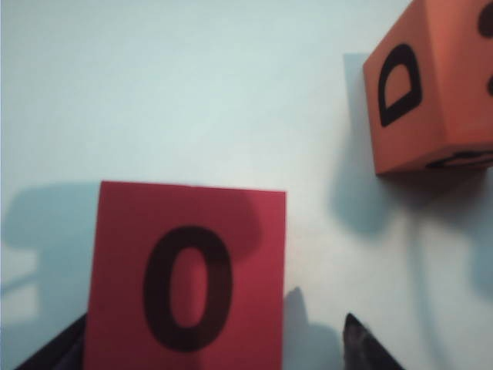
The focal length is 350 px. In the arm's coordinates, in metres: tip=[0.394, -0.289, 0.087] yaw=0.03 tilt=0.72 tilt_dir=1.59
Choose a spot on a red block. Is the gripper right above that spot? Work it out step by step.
Red block: pixel (189, 262)
Where the gripper would land: (218, 326)
Error right in the image ≈ -0.007 m
Error up in the image ≈ 0.017 m
Image right, in the arm's axes = (cos(yaw), sin(yaw)) = (cos(0.03), sin(0.03)) = (1.000, 0.030)
Image up, in the arm's axes = (-sin(yaw), cos(yaw)) = (-0.030, 1.000)
Move = error right × image right + error up × image up = -0.007 × (1.000, 0.030) + 0.017 × (-0.030, 1.000) = (-0.008, 0.017) m
Target = tip + move = (0.394, -0.289) + (-0.008, 0.017) = (0.386, -0.272) m
Length of the move = √((-0.008)² + 0.017²) = 0.019 m
Lined up (within 0.02 m)? 0.019 < 0.02, so yes
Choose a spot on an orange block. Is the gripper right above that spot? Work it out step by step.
Orange block: pixel (428, 72)
Where the gripper would land: (218, 326)
Error right in the image ≈ 0.061 m
Error up in the image ≈ 0.075 m
Image right, in the arm's axes = (cos(yaw), sin(yaw)) = (cos(0.03), sin(0.03)) = (1.000, 0.030)
Image up, in the arm's axes = (-sin(yaw), cos(yaw)) = (-0.030, 1.000)
Move = error right × image right + error up × image up = 0.061 × (1.000, 0.030) + 0.075 × (-0.030, 1.000) = (0.059, 0.077) m
Target = tip + move = (0.394, -0.289) + (0.059, 0.077) = (0.453, -0.212) m
Length of the move = √(0.059² + 0.077²) = 0.097 m
Lined up (within 0.02 m)? 0.097 ≥ 0.02, so no
